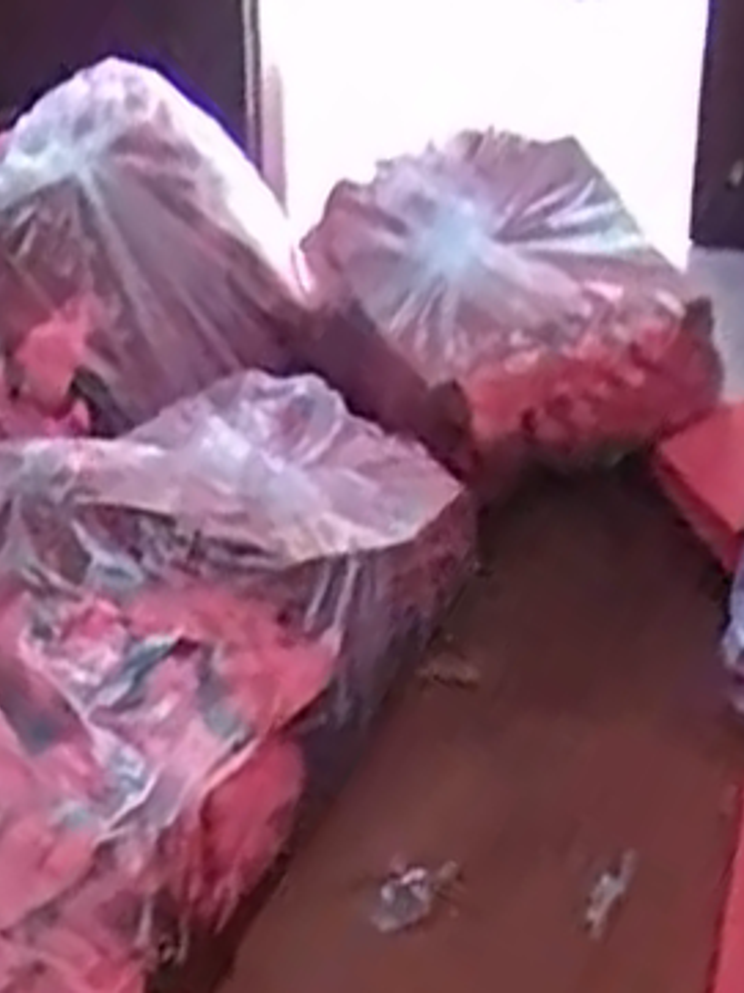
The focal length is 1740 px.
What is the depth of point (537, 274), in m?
0.763
